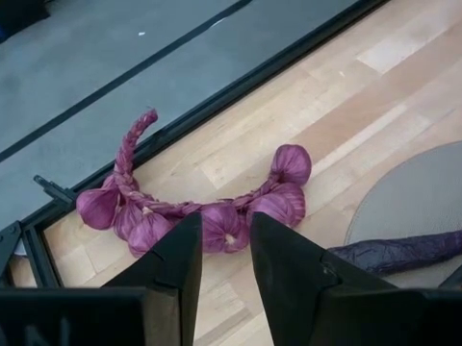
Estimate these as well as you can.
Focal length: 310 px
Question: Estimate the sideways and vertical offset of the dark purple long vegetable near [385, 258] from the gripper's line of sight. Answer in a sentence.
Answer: Shift it 172 mm to the right and 119 mm down.

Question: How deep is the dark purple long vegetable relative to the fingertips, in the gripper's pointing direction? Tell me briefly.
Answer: Approx. 155 mm.

